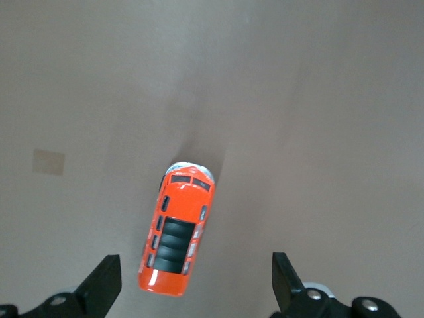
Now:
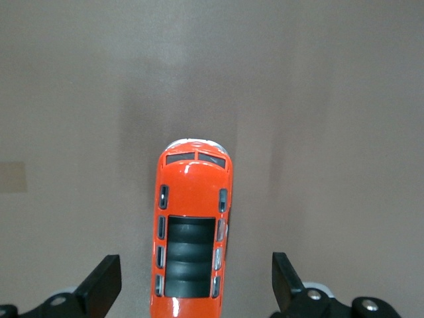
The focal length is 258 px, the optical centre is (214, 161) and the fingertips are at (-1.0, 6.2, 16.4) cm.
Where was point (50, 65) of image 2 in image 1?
[98, 90]
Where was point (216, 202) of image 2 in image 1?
[199, 213]
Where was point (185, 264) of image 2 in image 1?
[169, 249]
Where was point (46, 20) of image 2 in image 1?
[103, 58]
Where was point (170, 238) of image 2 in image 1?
[164, 231]
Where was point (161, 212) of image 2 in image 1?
[161, 213]
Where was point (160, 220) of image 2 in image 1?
[159, 218]
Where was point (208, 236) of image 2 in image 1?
[189, 234]
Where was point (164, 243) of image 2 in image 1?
[159, 233]
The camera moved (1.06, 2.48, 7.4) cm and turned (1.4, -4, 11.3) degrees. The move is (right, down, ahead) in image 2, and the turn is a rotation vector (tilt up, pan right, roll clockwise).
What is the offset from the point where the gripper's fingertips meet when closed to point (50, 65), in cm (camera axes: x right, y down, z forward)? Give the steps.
Same point in image 1: (98, 90)
Lens distortion: small
Without the rotation = (98, 90) rotated by (-1.4, 4, -11.3) degrees = (109, 120)
Parallax in x = 109 - 50 = 59 px
Pixels from centre = 109 - 214 = -105 px
Depth = (focal length × move right - pixels from centre × move ahead) / parallax = (258 × 1.06 - (-105) × 7.4) / 59 = (273.48 - (-777)) / 59 = 1050.48 / 59 = 17.8 cm
Right of the camera ≈ -11.5 cm
Down from the camera ≈ -6.7 cm
From the fingertips = (right, down, depth) - fingertips = (-11.5, -6.7, 17.8) - (-1.0, 6.2, 16.4) = (-10.5, -12.9, 1.4) cm
Between the fingers? no
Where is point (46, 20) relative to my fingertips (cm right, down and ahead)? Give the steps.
Same point in image 1: (103, 58)
Lens distortion: small
Without the rotation = (103, 58) rotated by (-1.4, 4, -11.3) degrees = (108, 89)
Parallax in y = 89 - 20 = 69 px
Pixels from centre = 89 - 161 = -72 px
Depth = (focal length × move down - pixels from centre × move ahead) / parallax = (258 × 2.48 - (-72) × 7.4) / 69 = (639.84 - (-532.8)) / 69 = 1172.64 / 69 = 17.0 cm
Right of the camera ≈ -11.2 cm
Down from the camera ≈ -9.4 cm
From the fingertips = (right, down, depth) - fingertips = (-11.2, -9.4, 17.0) - (-1.0, 6.2, 16.4) = (-10.2, -15.6, 0.6) cm
Between the fingers? no
